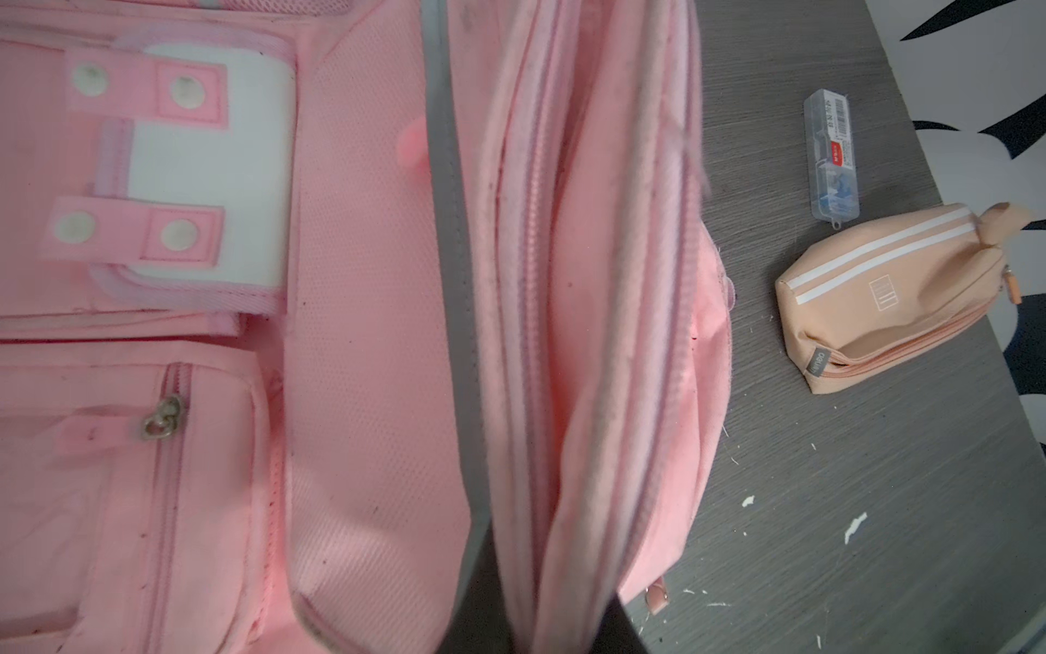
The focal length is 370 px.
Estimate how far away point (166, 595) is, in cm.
13.7
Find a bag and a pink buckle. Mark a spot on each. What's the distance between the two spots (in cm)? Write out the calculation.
Bag: pixel (884, 289), depth ≈ 33.0 cm
Pink buckle: pixel (176, 248), depth ≈ 15.9 cm
Gap in the image plane ≈ 47.2 cm
Depth gap = 33.0 - 15.9 = 17.1 cm
Straight-line distance = sqrt(gap in the image plane^2 + depth gap^2) = sqrt(47.2^2 + 17.1^2) = 50.2 cm
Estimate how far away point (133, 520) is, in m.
0.139
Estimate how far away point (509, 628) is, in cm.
6.0
